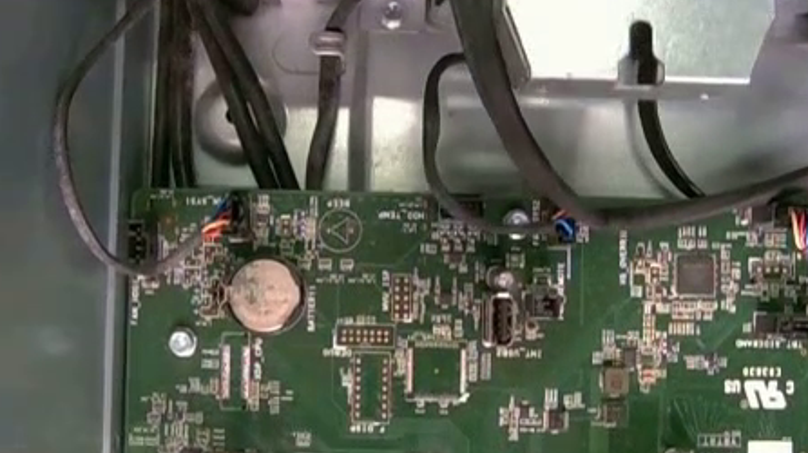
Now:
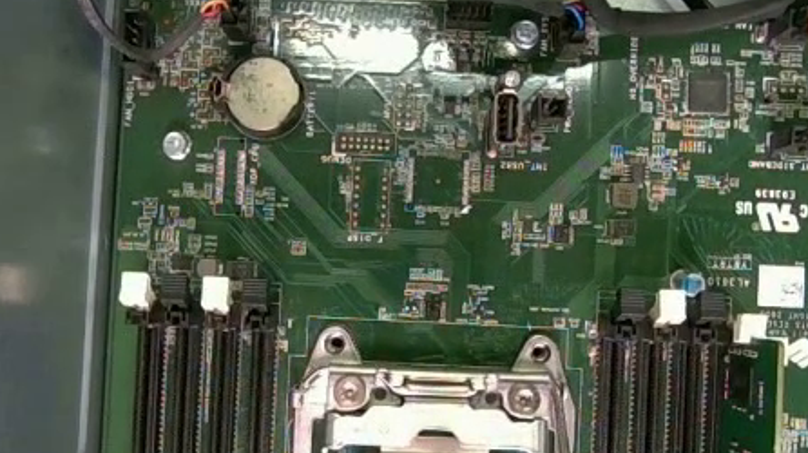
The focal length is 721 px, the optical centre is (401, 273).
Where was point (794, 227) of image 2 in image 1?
[781, 403]
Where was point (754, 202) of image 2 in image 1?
[742, 380]
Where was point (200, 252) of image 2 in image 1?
[208, 446]
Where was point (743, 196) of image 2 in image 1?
[731, 375]
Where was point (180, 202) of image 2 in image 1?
[187, 397]
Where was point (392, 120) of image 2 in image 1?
[390, 312]
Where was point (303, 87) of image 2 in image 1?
[303, 286]
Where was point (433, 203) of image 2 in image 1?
[432, 393]
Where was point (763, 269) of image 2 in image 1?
[752, 445]
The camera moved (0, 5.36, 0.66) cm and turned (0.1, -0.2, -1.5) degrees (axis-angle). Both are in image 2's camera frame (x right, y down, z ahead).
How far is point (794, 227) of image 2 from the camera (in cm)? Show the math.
Match in image 1: (781, 403)
Lens distortion: small
Without the rotation = (781, 403) rotated by (-0.1, 0.2, 1.5) degrees = (781, 414)
Disparity in y = 414 - 227 = 187 px
Pixels from centre = 414 - 273 = 141 px
Depth = (focal length × move down - pixels from centre × move ahead) / disparity = (721 × 5.36 - 141 × 0.66) / 187 = (3864.56 - 93.06) / 187 = 3771.5 / 187 = 20.2 cm
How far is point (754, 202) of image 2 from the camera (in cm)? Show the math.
Match in image 1: (742, 380)
Lens distortion: small
Without the rotation = (742, 380) rotated by (-0.1, 0.2, 1.5) degrees = (742, 390)
Disparity in y = 390 - 202 = 188 px
Pixels from centre = 390 - 273 = 117 px
Depth = (focal length × move down - pixels from centre × move ahead) / disparity = (721 × 5.36 - 117 × 0.66) / 188 = (3864.56 - 77.22) / 188 = 3787.34 / 188 = 20.1 cm
